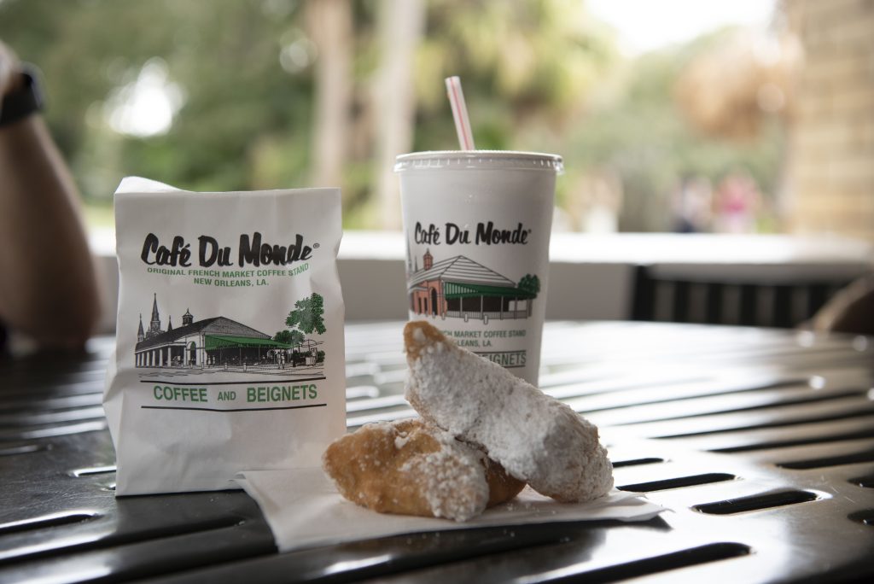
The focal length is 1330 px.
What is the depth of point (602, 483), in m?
0.634
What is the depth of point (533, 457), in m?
0.614
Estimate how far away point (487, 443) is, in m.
0.628
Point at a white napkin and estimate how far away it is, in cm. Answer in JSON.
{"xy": [347, 520], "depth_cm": 60.6}
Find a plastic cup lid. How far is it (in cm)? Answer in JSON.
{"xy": [478, 160], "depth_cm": 76.3}
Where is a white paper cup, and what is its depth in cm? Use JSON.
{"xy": [480, 248], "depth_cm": 75.1}
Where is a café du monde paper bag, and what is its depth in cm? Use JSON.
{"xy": [224, 335], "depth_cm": 66.8}
